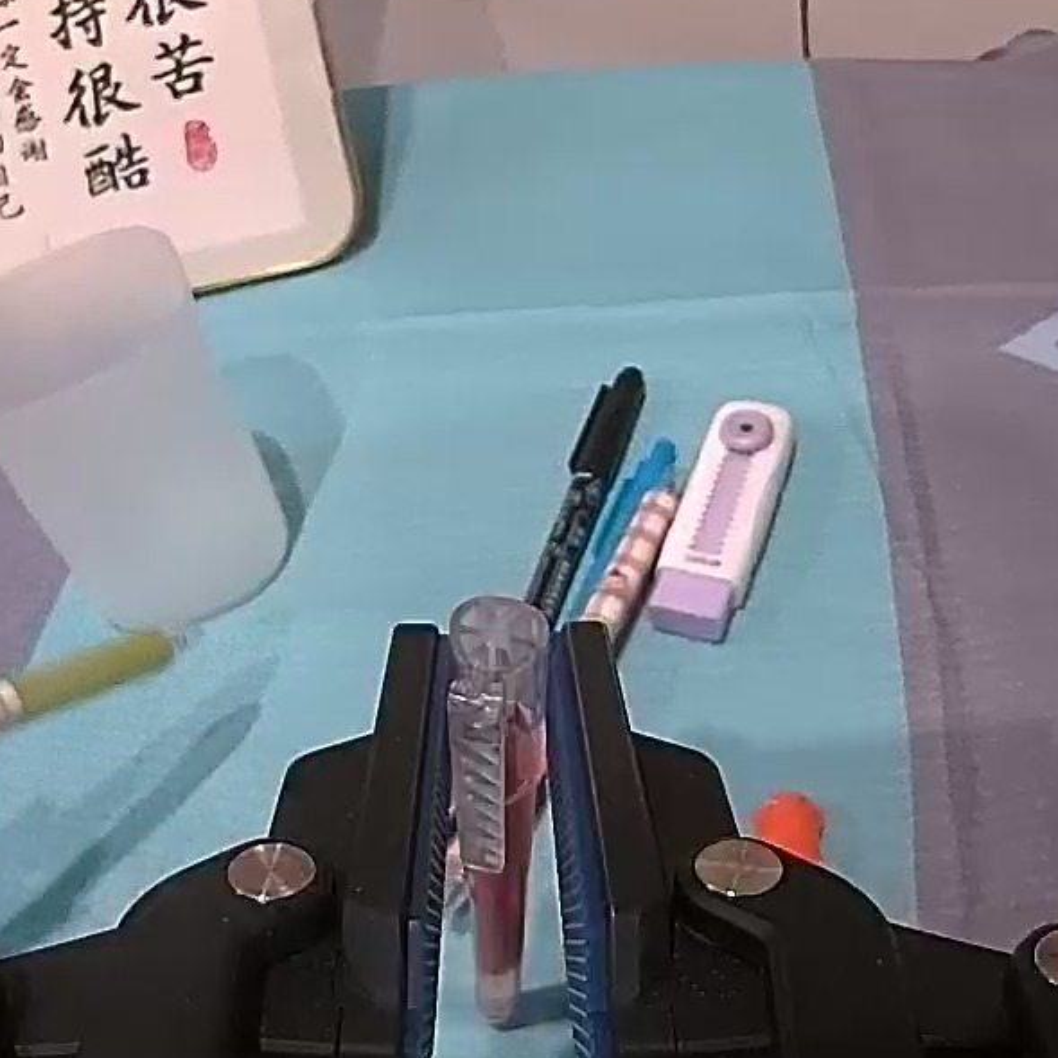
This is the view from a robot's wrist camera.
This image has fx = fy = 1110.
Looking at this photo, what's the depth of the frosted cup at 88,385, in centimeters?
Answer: 25.4 centimeters
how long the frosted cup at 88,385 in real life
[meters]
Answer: 0.113 meters
